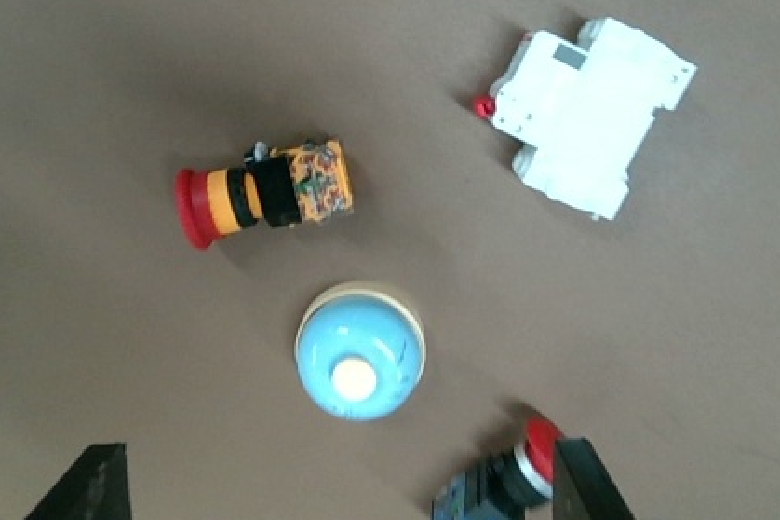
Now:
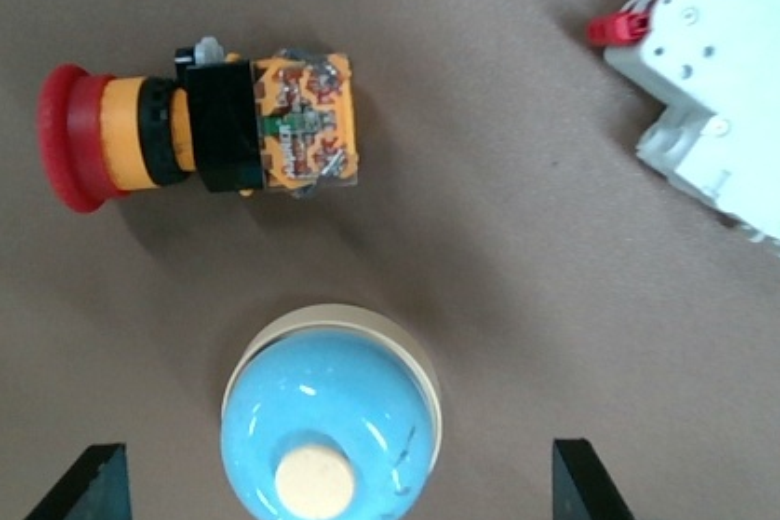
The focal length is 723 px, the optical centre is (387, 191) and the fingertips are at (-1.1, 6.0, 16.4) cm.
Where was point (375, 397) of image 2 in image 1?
[381, 330]
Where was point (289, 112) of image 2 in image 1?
[310, 179]
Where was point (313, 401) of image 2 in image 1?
[347, 337]
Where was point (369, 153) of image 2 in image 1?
[358, 191]
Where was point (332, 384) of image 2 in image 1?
[356, 326]
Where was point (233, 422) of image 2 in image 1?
[303, 355]
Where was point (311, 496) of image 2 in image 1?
[353, 388]
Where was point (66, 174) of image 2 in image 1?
[193, 230]
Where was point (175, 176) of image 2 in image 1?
[251, 222]
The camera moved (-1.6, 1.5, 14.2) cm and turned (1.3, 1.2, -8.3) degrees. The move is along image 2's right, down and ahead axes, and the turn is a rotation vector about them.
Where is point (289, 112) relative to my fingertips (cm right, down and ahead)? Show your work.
Same point in image 1: (310, 179)
Lens distortion: small
Without the rotation = (310, 179) rotated by (-1.3, -1.2, 8.3) degrees = (296, 183)
Disparity in y = 183 - 112 = 71 px
Pixels from centre = 183 - 191 = -8 px
Depth = (focal length * move down - pixels from centre * move ahead) / disparity = (723 * 1.5 - (-8) * 14.2) / 71 = (1084.5 - (-113.6)) / 71 = 1198.1 / 71 = 16.9 cm
Right of the camera = (x - centre x) * depth / focal length = (289 - 387) * 16.9 / 723 = -2.3 cm
Down from the camera = (y - centre y) * depth / focal length = (112 - 191) * 16.9 / 723 = -1.8 cm
From the fingertips = (right, down, depth) - fingertips = (-2.3, -1.8, 16.9) - (-1.1, 6.0, 16.4) = (-1.2, -7.8, 0.5) cm
Is that point where the fingertips would close? no
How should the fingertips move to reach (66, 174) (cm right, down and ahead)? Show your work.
Same point in image 1: (193, 230)
Lens distortion: small
Without the rotation = (193, 230) rotated by (-1.3, -1.2, 8.3) degrees = (172, 217)
Disparity in x = 172 - 66 = 106 px
Pixels from centre = 172 - 387 = -215 px
Depth = (focal length * move right - pixels from centre * move ahead) / disparity = (723 * (-1.6) - (-215) * 14.2) / 106 = (-1156.8 - (-3053)) / 106 = 1896.2 / 106 = 17.9 cm
Right of the camera = (x - centre x) * depth / focal length = (66 - 387) * 17.9 / 723 = -7.9 cm
Down from the camera = (y - centre y) * depth / focal length = (174 - 191) * 17.9 / 723 = -0.4 cm
From the fingertips = (right, down, depth) - fingertips = (-7.9, -0.4, 17.9) - (-1.1, 6.0, 16.4) = (-6.8, -6.4, 1.5) cm
Is that point where the fingertips would close? no
